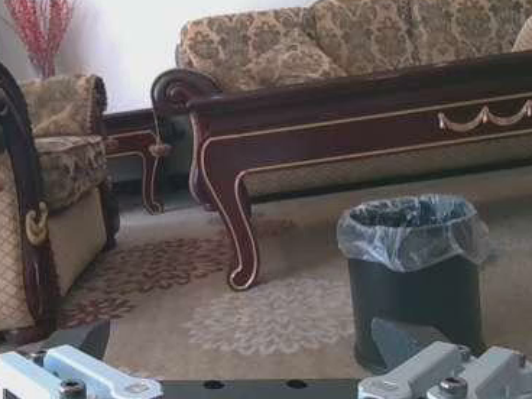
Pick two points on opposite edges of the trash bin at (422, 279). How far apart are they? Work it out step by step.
Physical size ≈ 20.4 cm
Edges: (351, 290), (477, 271)
Size in the image = √((477 - 351)² + (290 - 271)²) = 127 px
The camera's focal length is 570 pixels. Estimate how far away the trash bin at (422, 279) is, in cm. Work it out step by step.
Distance from the camera = focal length × physical size / size in the image = 570 × 20.4 / 127 = 91.6 cm
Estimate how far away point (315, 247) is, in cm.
180.7
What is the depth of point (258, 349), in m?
1.151
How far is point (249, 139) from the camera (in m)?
1.451
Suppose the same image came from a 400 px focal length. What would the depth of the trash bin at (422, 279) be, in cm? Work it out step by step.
Distance from the camera = focal length × physical size / size in the image = 400 × 20.4 / 127 = 64.3 cm
